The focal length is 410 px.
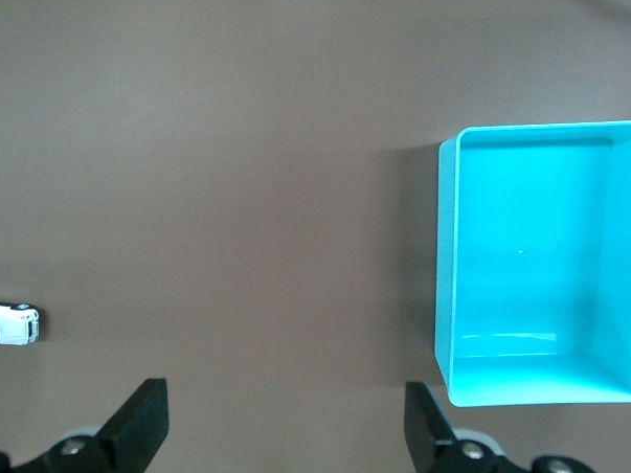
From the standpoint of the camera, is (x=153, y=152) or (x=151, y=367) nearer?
(x=153, y=152)

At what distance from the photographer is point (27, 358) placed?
585 mm

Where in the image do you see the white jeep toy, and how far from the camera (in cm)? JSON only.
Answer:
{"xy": [9, 325], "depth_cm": 53.8}

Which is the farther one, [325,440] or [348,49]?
[325,440]

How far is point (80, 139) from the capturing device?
52.5 cm

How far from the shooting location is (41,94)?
51.5 centimetres

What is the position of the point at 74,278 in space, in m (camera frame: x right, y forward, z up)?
(-0.336, 0.561, -0.059)

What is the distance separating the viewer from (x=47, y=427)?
1.984 feet

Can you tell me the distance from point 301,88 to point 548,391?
1.576ft

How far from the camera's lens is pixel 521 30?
49.3 centimetres

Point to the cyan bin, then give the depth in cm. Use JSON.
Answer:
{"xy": [445, 303], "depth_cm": 49.4}

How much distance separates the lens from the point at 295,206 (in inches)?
21.14

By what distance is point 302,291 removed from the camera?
0.559m

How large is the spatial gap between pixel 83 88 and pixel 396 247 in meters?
0.453

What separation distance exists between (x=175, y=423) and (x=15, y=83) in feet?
1.681

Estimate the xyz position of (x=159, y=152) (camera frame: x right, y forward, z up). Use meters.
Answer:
(-0.203, 0.526, 0.109)

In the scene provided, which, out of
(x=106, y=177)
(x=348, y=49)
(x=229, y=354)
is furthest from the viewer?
(x=229, y=354)

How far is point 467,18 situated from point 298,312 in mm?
432

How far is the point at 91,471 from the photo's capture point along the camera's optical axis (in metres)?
0.096
